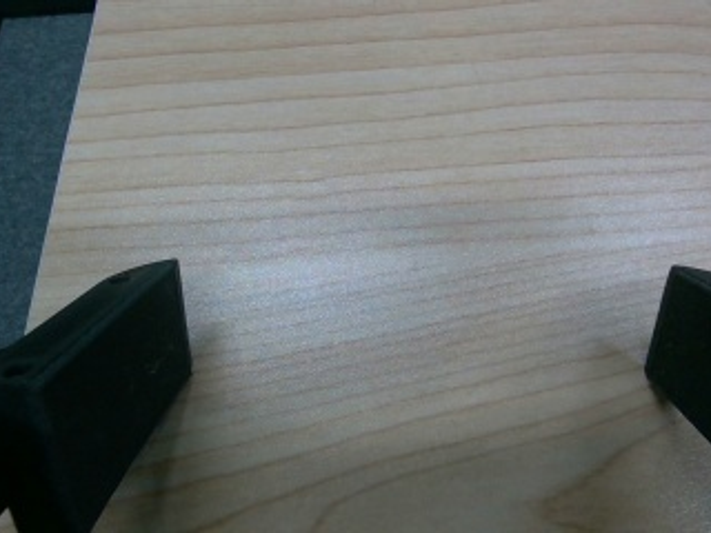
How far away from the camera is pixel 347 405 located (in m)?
0.098

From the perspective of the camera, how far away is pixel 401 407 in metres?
0.097

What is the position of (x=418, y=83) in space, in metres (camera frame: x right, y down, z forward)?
(0.017, -0.050, 0.131)

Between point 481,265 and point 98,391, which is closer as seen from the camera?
point 98,391

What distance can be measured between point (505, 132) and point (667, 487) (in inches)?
3.42

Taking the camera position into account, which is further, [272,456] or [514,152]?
[514,152]

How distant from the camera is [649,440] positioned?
92 mm

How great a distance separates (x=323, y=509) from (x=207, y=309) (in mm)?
48

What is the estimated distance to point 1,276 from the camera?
33.63 inches

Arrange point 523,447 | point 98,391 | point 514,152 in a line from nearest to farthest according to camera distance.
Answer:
point 98,391 → point 523,447 → point 514,152

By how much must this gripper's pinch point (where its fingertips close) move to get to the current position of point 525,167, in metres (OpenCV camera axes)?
(0.029, -0.032, 0.006)

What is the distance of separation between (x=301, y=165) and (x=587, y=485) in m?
0.094

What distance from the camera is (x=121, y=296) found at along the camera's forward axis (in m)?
0.074

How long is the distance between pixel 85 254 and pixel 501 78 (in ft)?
0.378

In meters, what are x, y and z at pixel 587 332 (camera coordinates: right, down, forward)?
(0.050, 0.014, 0.102)

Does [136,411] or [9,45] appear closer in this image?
[136,411]

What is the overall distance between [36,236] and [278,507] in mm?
1009

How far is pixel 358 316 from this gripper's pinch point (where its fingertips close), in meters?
0.016

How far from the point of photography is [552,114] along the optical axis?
0.125m

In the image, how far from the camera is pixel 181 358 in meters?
0.086

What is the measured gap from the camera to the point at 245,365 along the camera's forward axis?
0.336 feet

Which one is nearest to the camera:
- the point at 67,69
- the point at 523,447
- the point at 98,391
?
the point at 98,391

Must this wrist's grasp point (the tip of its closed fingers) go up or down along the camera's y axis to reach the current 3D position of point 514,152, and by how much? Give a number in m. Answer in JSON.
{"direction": "up", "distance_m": 0.037}

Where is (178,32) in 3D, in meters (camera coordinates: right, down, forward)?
(-0.052, -0.069, 0.143)

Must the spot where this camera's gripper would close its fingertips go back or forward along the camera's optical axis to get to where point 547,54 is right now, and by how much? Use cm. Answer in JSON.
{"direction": "forward", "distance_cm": 2.1}

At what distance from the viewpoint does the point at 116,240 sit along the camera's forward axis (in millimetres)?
116
